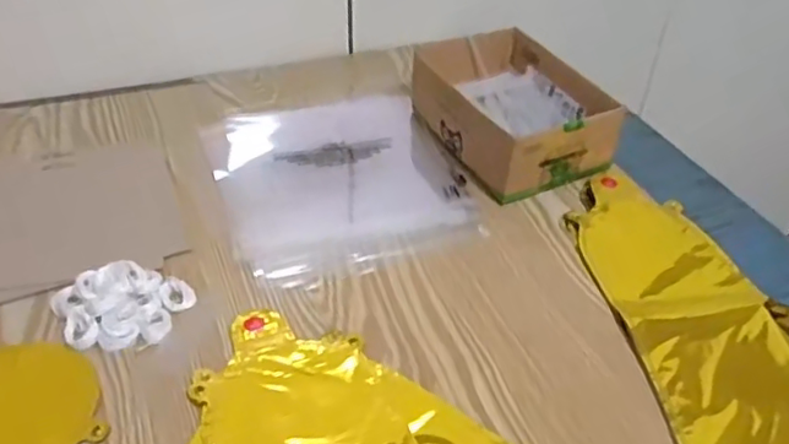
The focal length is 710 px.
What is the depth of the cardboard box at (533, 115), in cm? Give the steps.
Opposite edges: (415, 109), (627, 110)
Actual size ≈ 20.1 cm
Size in pixels = √((627 - 415)² + (110 - 109)²) = 212 px
Distance = focal length · actual size / size in pixels = 710 · 20.1 / 212 = 67.3 cm
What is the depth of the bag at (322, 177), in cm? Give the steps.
Opposite edges: (230, 237), (464, 175)
Actual size ≈ 21.5 cm
Size in pixels = √((464 - 230)² + (237 - 175)²) = 242 px
Distance = focal length · actual size / size in pixels = 710 · 21.5 / 242 = 63.1 cm
